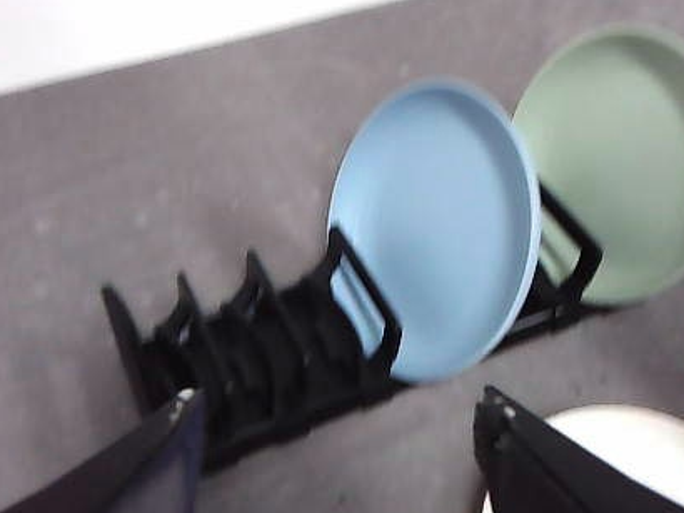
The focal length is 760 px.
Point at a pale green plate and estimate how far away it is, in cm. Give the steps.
Position in the image: (629, 161)
Edge pixels: (591, 35), (682, 274)
Size in the image = sqrt((682 - 591)^2 + (274 - 35)^2) = 256 px
Real size: about 19.2 cm
Depth = focal length * real size / size in the image = 760 * 19.2 / 256 = 57.0 cm
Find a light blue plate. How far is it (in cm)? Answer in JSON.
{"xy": [437, 233], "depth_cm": 54.1}
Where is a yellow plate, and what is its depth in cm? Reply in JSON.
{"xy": [663, 467], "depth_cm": 51.5}
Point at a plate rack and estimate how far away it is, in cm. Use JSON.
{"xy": [281, 351], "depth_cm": 55.2}
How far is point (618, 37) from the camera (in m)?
0.561
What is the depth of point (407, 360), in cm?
53.4
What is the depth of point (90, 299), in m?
0.604
